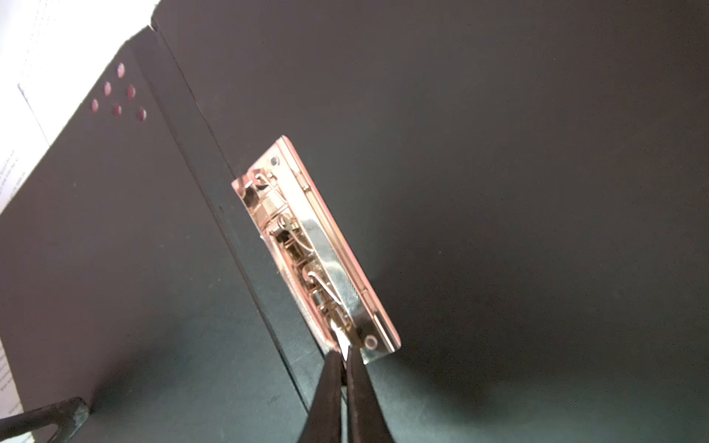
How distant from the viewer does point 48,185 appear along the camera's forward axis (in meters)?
0.17

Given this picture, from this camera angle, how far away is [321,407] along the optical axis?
65 mm

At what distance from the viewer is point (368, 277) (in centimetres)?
10.7

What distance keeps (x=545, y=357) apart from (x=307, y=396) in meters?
0.10

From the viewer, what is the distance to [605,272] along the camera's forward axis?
0.08 meters

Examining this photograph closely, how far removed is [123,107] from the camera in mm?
152

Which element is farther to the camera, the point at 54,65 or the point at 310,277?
the point at 54,65

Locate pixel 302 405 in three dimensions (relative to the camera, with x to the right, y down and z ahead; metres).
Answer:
(-0.018, 0.082, 0.118)

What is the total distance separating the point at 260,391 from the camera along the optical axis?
0.12 meters

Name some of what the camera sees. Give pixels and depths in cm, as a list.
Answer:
- metal clip (318, 249): 11.3 cm

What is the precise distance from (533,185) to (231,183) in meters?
0.13

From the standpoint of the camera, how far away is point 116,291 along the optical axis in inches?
6.07

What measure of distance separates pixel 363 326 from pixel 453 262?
0.05 metres

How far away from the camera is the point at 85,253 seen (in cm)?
16.3

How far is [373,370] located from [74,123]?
0.24 metres

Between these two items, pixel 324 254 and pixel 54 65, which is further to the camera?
pixel 54 65

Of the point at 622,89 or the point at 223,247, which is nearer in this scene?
the point at 622,89

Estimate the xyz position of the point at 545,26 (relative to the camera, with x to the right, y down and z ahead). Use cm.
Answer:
(7.0, -6.2, 8.5)
